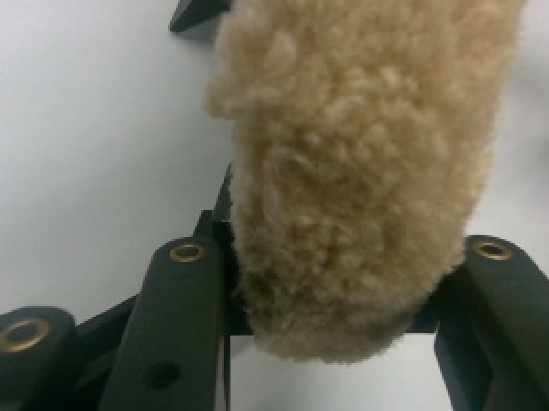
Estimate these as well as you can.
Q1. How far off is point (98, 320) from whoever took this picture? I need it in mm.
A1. 71 mm.

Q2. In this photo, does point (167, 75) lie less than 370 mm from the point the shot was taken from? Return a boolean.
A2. True

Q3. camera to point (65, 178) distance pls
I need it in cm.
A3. 13.2 cm.

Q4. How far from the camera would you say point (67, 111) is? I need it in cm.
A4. 14.3 cm.

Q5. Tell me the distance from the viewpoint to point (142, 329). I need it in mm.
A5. 61 mm.

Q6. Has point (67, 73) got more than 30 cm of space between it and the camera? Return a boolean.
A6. False

